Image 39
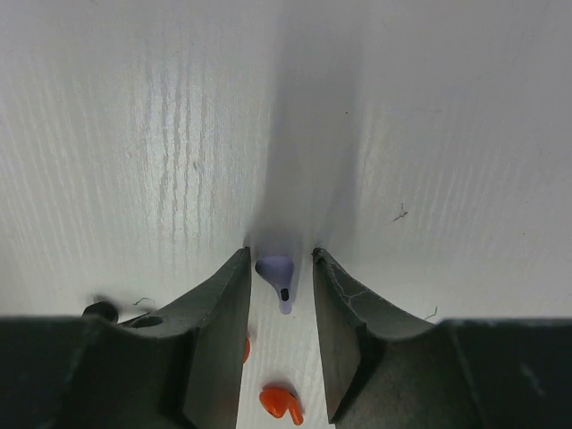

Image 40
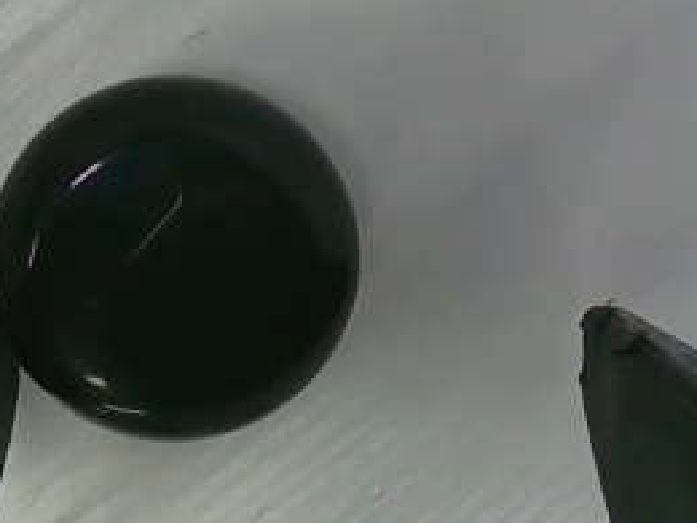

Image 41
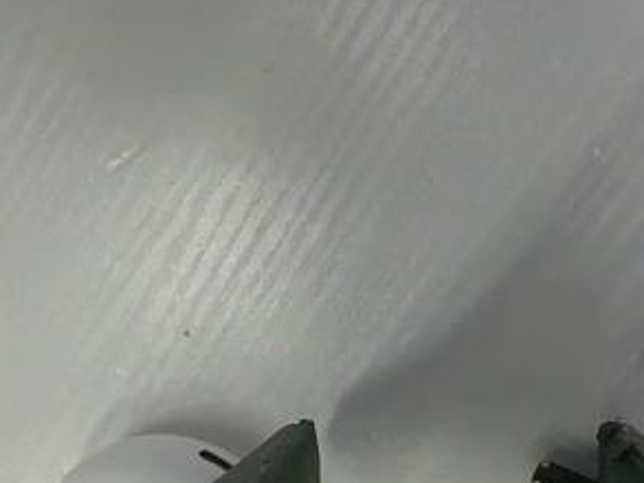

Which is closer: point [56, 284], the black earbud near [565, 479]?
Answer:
black earbud near [565, 479]
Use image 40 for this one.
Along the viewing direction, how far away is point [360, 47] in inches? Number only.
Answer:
5.8
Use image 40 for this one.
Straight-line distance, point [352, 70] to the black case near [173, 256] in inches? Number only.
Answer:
1.5
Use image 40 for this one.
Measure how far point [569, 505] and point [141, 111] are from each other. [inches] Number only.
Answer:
3.6
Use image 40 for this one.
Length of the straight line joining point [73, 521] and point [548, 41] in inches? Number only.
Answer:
3.9
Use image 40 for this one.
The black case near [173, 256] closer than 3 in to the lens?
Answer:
no
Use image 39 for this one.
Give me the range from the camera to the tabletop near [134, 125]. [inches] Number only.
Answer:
5.0
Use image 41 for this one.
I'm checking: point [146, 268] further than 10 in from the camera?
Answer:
no
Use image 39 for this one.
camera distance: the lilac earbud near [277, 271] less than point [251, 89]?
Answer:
no
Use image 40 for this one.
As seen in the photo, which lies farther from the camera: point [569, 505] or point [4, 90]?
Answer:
point [569, 505]
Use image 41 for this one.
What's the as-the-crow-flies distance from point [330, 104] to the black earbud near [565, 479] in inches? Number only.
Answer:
3.0
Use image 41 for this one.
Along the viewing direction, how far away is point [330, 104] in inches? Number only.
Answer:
5.8
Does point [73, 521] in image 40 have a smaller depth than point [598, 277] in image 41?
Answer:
no
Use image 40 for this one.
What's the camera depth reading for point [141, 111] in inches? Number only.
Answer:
5.2
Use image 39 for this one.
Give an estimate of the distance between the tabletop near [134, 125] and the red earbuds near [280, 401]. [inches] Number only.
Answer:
6.0
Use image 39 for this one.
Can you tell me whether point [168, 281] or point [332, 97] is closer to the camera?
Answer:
point [332, 97]
